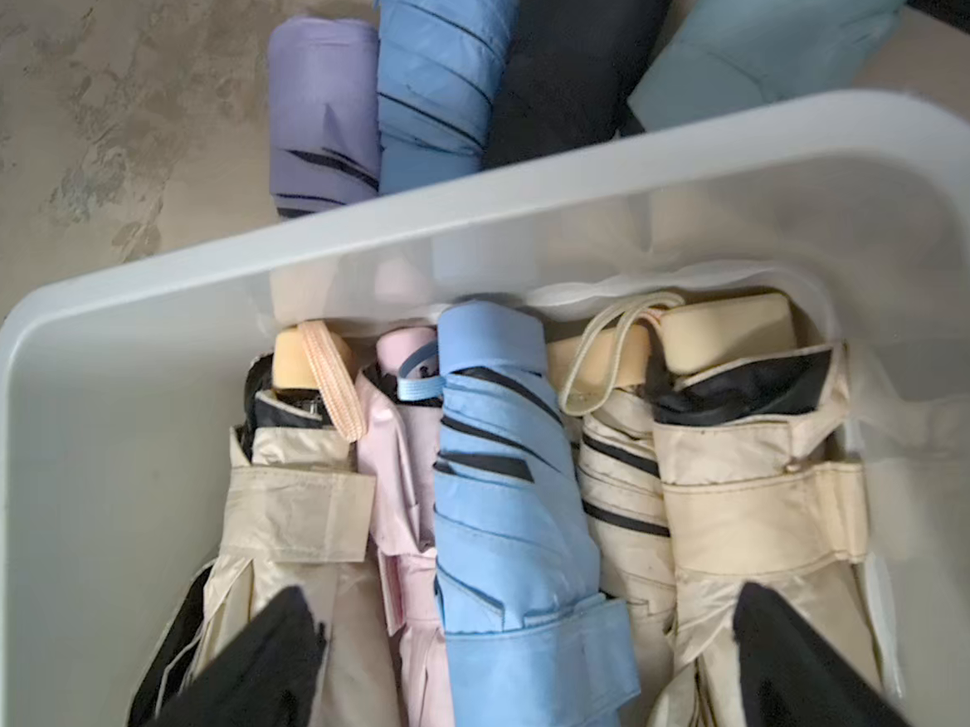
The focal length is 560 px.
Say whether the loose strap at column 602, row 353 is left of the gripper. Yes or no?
No.
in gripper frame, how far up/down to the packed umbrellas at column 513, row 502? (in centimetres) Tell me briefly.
Move 5.1 centimetres down.
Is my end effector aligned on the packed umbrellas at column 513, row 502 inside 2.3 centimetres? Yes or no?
No.
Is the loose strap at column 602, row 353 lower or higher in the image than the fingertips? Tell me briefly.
In the image, the loose strap at column 602, row 353 appears higher than the fingertips.
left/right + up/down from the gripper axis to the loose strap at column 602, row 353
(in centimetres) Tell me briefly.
Shift 3.1 centimetres right and 3.4 centimetres down.
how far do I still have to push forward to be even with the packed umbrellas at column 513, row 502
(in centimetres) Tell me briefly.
Around 7.9 centimetres to go.
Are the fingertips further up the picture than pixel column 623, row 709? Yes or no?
Yes.
